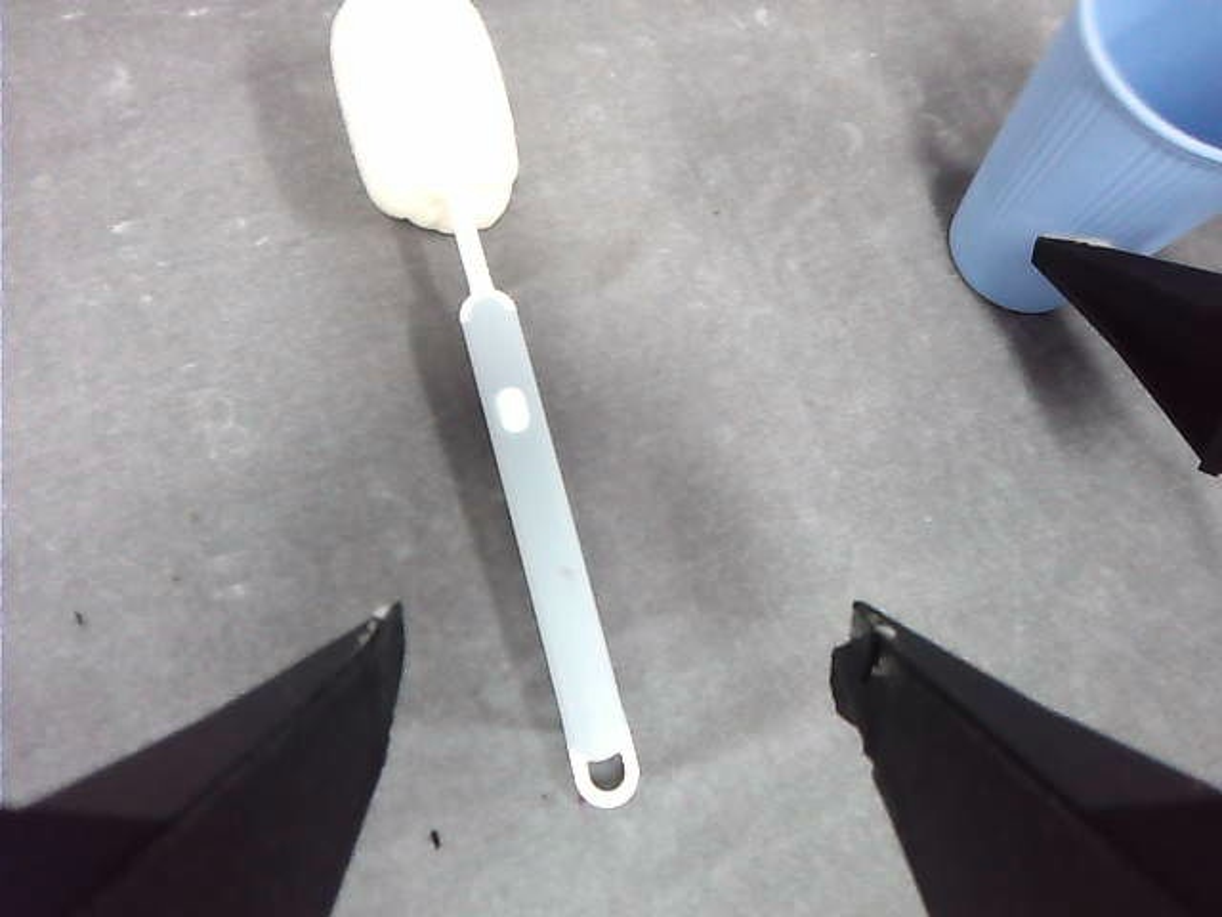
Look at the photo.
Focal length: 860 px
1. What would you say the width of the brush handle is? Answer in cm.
1.8
